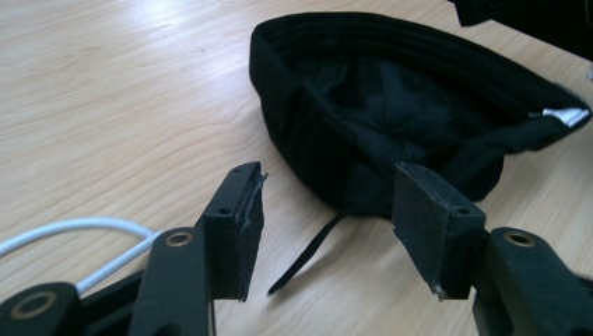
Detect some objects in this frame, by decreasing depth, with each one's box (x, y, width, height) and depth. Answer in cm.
black fabric cap: [250, 13, 340, 205], 23.9 cm
white cable: [0, 217, 159, 77], 17.1 cm

